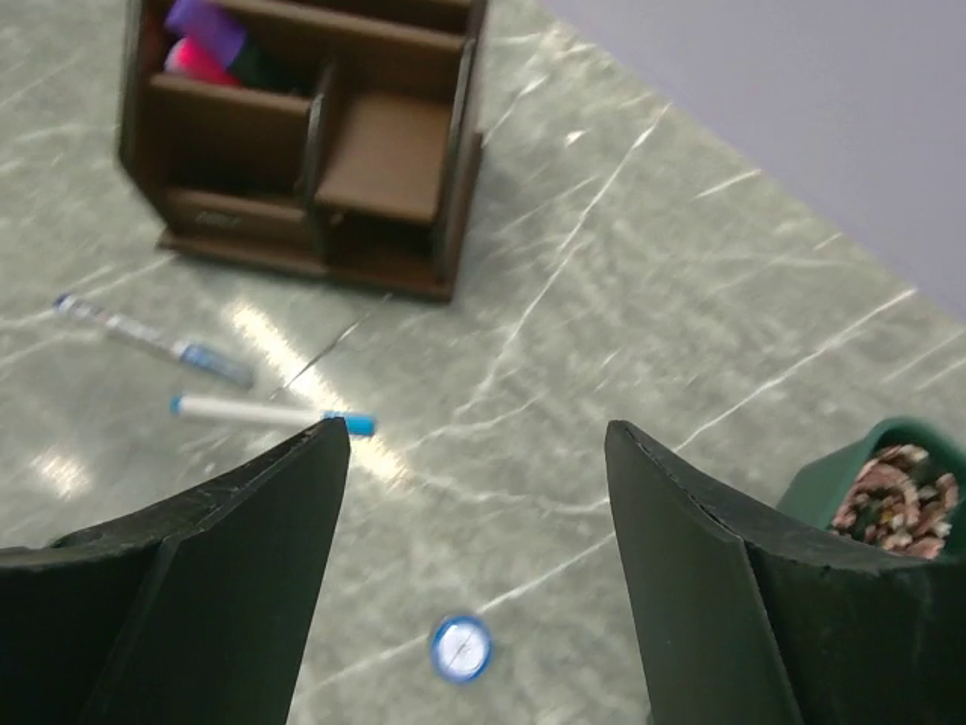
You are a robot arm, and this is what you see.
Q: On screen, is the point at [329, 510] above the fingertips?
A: No.
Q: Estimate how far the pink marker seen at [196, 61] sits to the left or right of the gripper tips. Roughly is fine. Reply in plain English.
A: Roughly 16 centimeters left.
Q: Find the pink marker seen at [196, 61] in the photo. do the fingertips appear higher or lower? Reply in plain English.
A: In the photo, the fingertips appear lower than the pink marker seen at [196, 61].
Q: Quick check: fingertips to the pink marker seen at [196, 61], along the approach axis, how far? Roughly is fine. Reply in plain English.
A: The pink marker seen at [196, 61] is 25 centimeters ahead.
